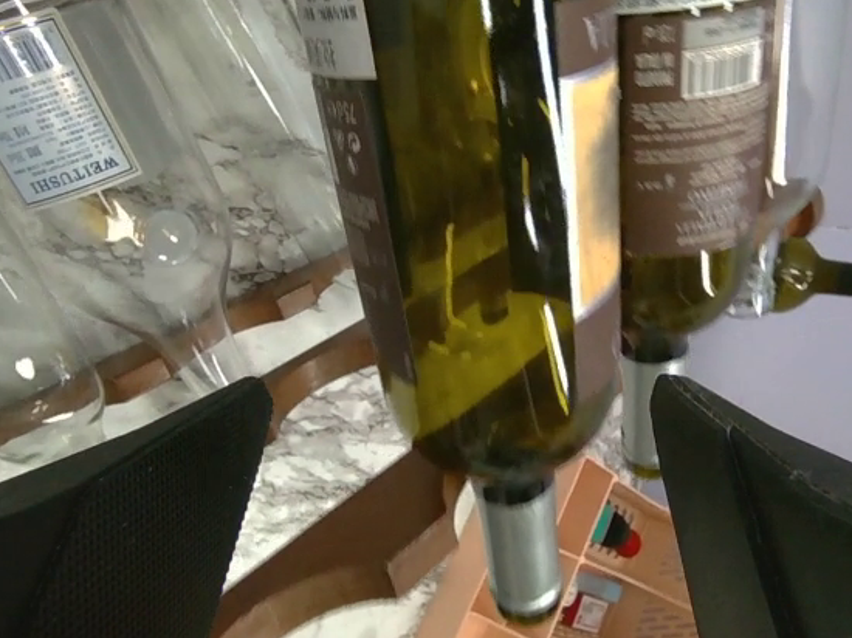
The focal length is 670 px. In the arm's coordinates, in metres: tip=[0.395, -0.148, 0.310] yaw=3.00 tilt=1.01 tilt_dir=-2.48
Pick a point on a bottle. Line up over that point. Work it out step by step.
Bottle: at (457, 14)
Where the gripper would land: (51, 258)
Offset right in the image ≈ -0.001 m
Offset up in the image ≈ 0.077 m
Image right, in the arm's axes = (cos(yaw), sin(yaw)) = (cos(3.00), sin(3.00)) = (-0.990, 0.141)
Image up, in the arm's axes = (-sin(yaw), cos(yaw)) = (-0.141, -0.990)
Move = offset right × image right + offset up × image up = -0.001 × (-0.990, 0.141) + 0.077 × (-0.141, -0.990) = (-0.010, -0.076) m
New position = tip + move = (0.395, -0.148) + (-0.010, -0.076) = (0.385, -0.224) m
Distance to move = √((-0.010)² + (-0.076)²) = 0.077 m
Lined up before moving (within 0.02 m)? 0.077 ≥ 0.02, so no
